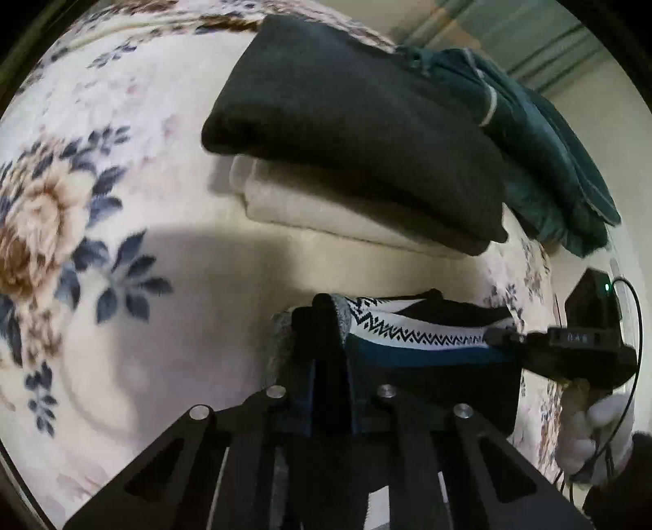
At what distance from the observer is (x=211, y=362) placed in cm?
12.0

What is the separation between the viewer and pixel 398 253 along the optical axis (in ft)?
0.72

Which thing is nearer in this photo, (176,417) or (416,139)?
(176,417)

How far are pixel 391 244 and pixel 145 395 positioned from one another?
0.21 m

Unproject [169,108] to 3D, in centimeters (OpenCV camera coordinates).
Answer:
(-13.9, -14.7, 14.8)

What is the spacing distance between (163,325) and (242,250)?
0.220ft

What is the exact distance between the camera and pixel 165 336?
0.11m

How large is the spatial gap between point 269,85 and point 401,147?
0.254 ft

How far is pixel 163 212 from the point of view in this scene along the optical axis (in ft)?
0.43

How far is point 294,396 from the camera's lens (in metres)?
0.08

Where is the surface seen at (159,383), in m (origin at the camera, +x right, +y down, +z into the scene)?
(-0.089, 0.057, 0.102)

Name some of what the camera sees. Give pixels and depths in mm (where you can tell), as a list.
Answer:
- teal garment [541, 155]
- small patterned garment [419, 334]: 173 mm
- floral blanket [81, 204]

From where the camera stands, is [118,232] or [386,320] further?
[386,320]

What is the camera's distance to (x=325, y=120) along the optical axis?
9.7 cm

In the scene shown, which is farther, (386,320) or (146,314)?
(386,320)

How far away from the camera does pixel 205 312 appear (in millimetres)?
128

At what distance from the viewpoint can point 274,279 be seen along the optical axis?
15.4cm
